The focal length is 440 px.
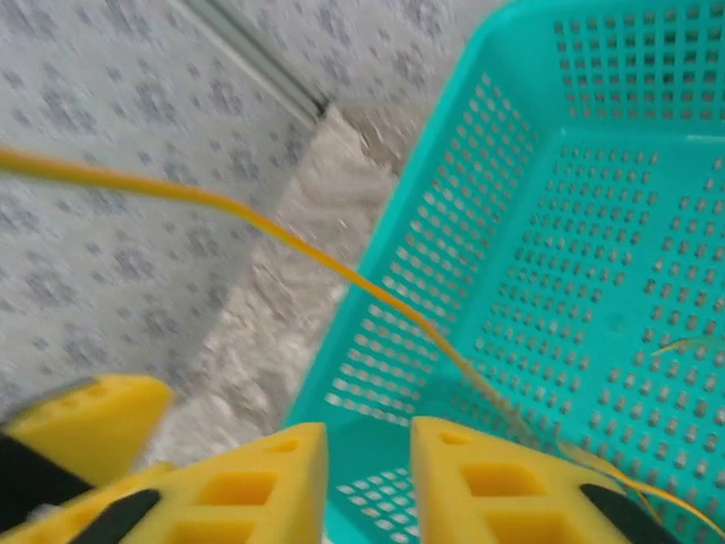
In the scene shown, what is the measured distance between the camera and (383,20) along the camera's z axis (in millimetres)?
397

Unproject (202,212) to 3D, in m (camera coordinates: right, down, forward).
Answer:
(-0.206, -0.076, 0.562)

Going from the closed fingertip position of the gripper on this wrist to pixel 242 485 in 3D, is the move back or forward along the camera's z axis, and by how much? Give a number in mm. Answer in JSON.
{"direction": "back", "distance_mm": 21}

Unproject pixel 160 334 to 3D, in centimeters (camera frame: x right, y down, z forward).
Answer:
(-26.3, 8.0, 56.8)

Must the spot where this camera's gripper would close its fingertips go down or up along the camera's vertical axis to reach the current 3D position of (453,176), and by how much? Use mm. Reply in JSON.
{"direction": "up", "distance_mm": 103}

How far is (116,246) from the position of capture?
502 mm

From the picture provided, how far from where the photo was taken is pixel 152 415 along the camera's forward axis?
0.211 meters

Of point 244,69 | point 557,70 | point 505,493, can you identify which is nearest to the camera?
point 505,493

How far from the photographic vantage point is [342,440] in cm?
28.7

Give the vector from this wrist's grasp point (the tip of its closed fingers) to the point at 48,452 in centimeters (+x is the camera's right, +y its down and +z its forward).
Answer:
(-13.9, 4.4, 9.8)

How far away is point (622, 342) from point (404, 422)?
156mm

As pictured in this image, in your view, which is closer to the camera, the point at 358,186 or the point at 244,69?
the point at 358,186

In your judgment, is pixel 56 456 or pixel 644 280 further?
pixel 644 280

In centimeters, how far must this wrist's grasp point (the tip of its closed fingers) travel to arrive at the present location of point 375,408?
22.2

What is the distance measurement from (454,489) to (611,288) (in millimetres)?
272

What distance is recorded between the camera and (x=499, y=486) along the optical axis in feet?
0.239

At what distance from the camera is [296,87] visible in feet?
1.898

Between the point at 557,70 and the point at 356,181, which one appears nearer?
the point at 557,70

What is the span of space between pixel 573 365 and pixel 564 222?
10.6cm

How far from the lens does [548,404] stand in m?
0.289

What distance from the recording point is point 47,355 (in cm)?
48.2

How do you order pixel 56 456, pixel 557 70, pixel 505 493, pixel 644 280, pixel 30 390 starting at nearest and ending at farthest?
pixel 505 493 → pixel 56 456 → pixel 644 280 → pixel 557 70 → pixel 30 390

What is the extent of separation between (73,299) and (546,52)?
0.518 meters

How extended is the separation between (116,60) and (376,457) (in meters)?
0.461

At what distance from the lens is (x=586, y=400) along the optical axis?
27.5 cm

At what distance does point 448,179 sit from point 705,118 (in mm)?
166

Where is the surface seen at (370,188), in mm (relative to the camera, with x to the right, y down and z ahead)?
(7, -88, 467)
